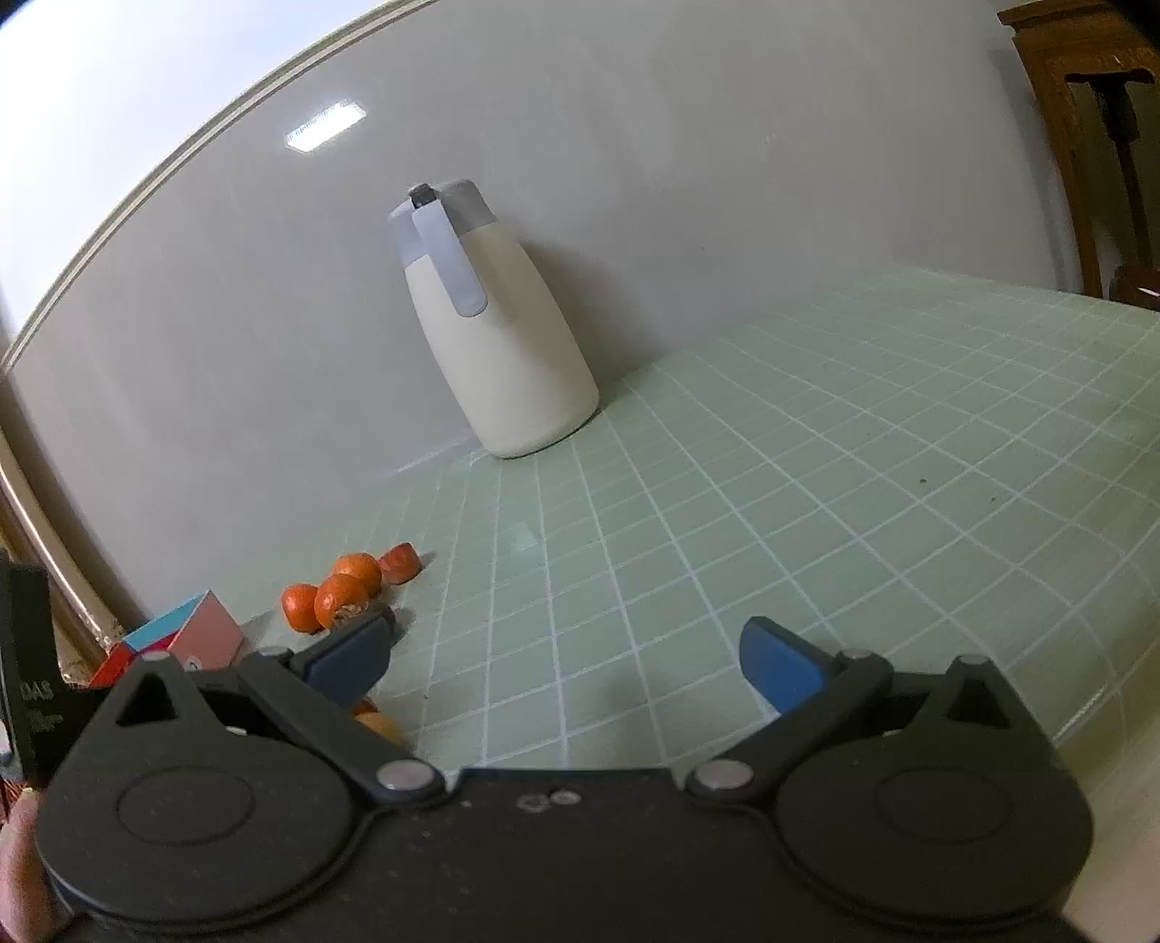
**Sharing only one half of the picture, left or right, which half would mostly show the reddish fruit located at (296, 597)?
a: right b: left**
b

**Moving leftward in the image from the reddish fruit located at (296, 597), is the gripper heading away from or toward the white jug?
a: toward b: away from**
b

